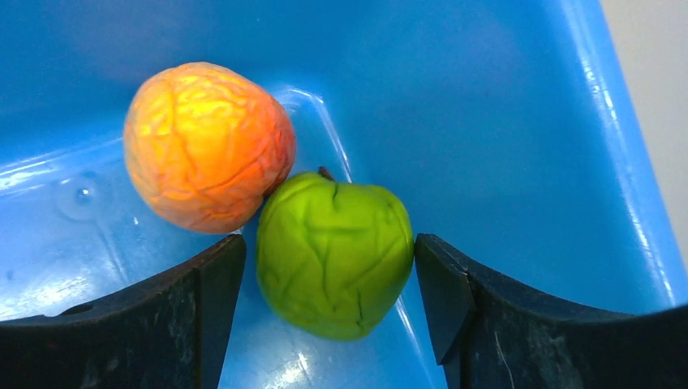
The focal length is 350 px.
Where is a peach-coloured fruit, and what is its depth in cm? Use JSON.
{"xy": [211, 139], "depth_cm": 11.4}
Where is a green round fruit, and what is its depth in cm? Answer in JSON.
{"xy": [335, 234], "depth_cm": 12.1}
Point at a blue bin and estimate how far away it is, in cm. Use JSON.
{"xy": [454, 100], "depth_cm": 12.5}
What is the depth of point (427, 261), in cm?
12.8
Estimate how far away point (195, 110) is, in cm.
11.4
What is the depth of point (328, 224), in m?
0.122
